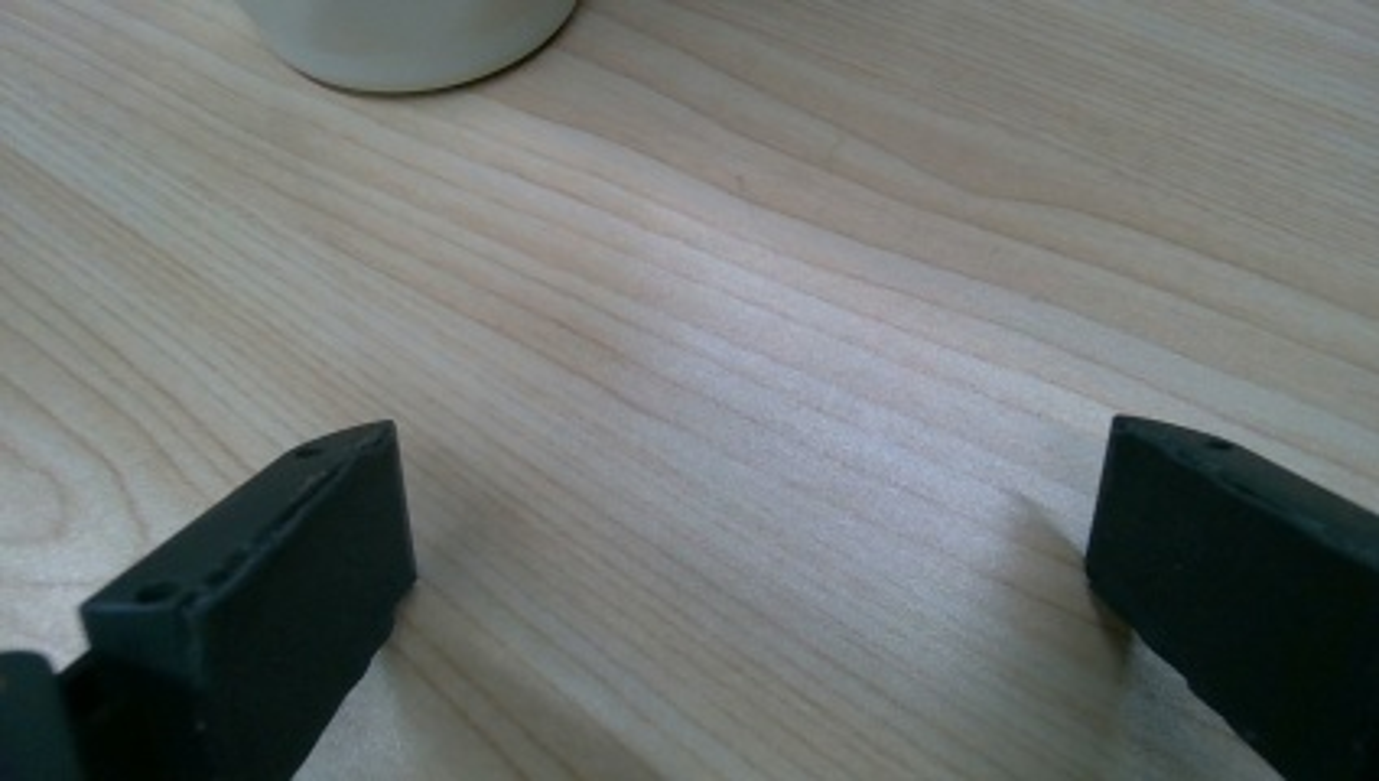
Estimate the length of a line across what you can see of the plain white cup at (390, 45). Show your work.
Actual span ≈ 4.9 cm
Opposite edges: (271, 45), (538, 45)
Span in the image = 538 - 271 = 267 px
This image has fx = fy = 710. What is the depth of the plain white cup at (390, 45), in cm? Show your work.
Depth = focal length × actual span / span in the image = 710 × 4.9 / 267 = 13.0 cm
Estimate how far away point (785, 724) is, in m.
0.09
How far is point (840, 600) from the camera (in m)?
0.09
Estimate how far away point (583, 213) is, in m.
0.12
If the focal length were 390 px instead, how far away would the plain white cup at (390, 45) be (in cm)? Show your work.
Depth = focal length × actual span / span in the image = 390 × 4.9 / 267 = 7.2 cm
